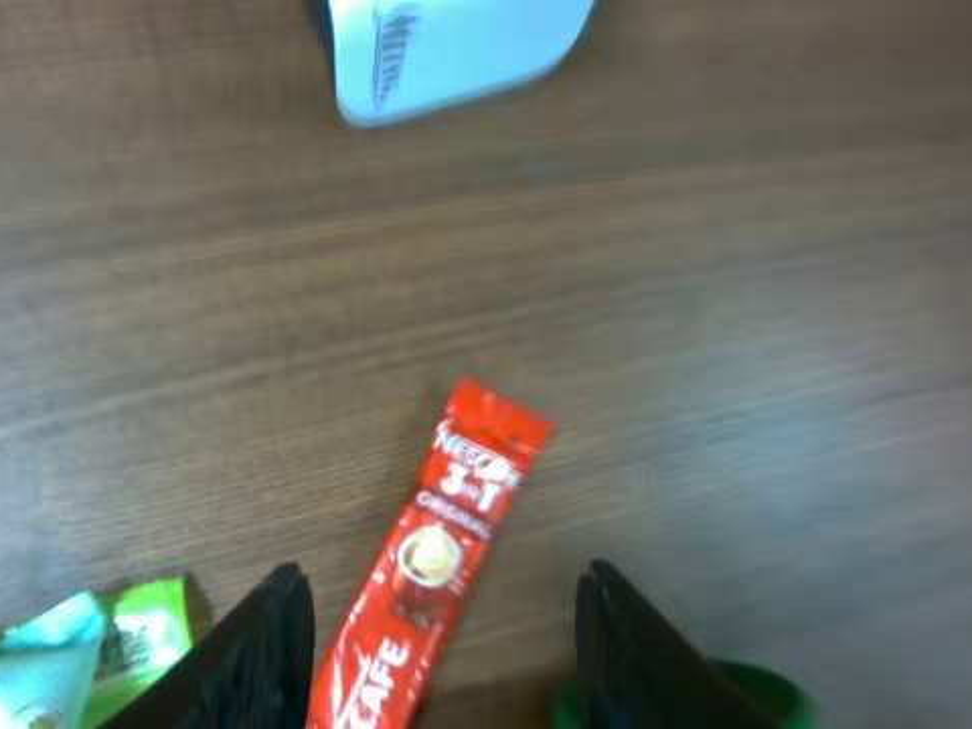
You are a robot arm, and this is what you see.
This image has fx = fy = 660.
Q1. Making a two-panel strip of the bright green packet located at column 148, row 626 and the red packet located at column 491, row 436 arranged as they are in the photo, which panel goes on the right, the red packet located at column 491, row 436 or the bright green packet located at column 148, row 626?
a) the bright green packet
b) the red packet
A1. b

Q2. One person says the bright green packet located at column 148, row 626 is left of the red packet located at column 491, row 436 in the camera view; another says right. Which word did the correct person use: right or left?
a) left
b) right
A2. a

